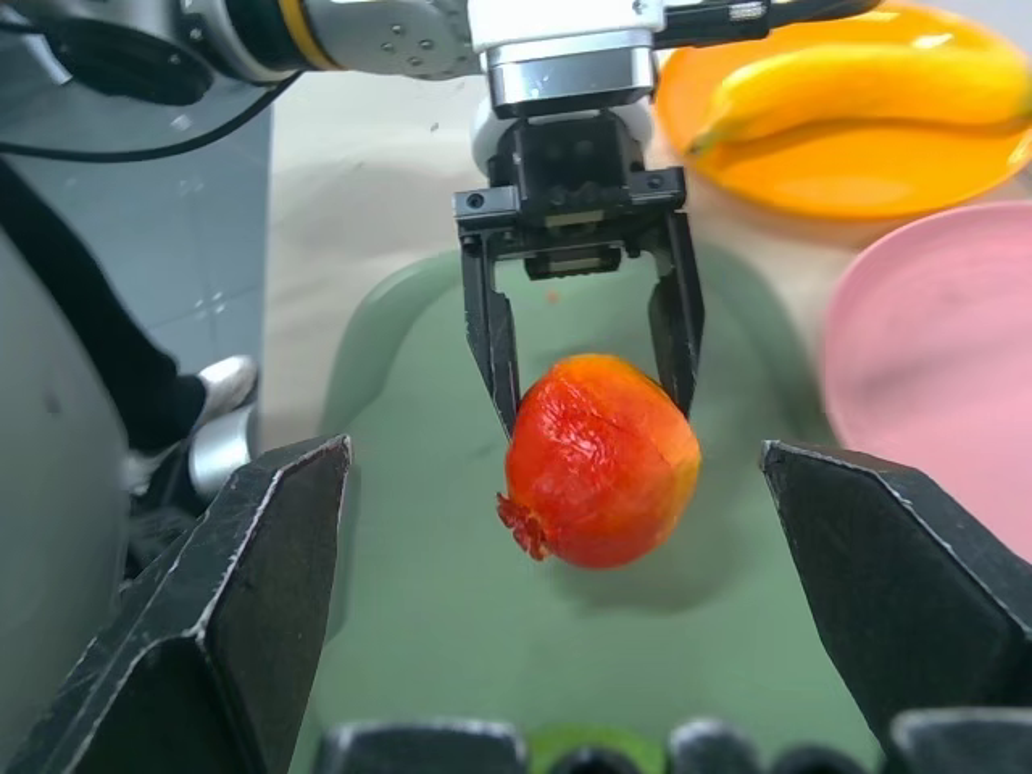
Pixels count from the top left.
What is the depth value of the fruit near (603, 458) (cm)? The fruit near (603, 458) has a depth from the camera of 17.7 centimetres.
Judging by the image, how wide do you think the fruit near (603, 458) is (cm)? The fruit near (603, 458) is approximately 5.6 centimetres in width.
